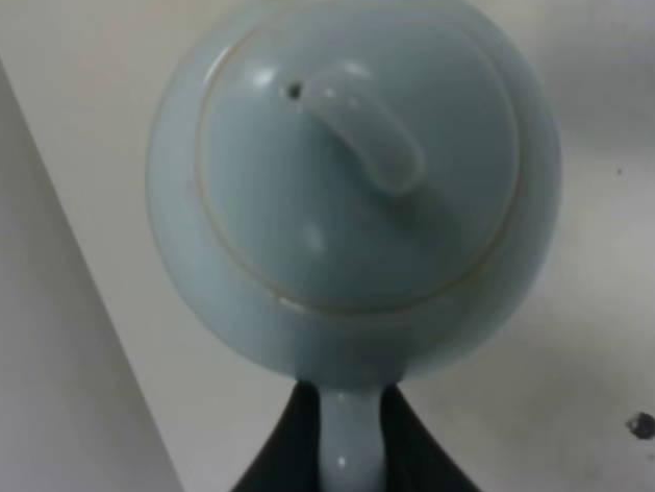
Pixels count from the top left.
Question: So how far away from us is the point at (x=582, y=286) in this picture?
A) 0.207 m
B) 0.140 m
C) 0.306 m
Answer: A)

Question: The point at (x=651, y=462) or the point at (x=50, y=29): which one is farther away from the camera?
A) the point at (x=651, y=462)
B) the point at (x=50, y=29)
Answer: B)

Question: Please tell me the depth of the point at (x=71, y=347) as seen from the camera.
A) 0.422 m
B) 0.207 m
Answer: A)

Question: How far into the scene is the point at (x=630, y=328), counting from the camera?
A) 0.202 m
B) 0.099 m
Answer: A)

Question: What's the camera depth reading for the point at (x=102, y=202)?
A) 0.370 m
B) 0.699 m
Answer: A)

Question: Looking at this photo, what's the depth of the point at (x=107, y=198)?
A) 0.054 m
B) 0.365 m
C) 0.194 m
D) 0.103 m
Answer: B)

